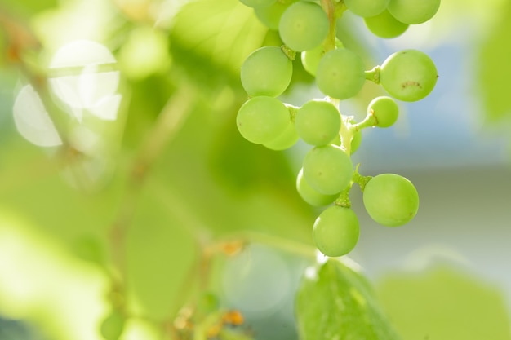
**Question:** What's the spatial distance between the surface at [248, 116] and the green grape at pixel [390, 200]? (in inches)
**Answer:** 1.7 inches.

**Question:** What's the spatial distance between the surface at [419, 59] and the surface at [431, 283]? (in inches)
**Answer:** 5.5 inches.

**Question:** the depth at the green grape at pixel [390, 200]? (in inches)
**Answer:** 10.2 inches.

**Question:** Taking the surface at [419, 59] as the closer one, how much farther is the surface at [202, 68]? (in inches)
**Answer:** 4.4 inches.

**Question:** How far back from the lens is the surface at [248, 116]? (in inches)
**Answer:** 10.4 inches.

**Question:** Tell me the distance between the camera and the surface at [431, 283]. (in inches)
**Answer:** 14.9 inches.

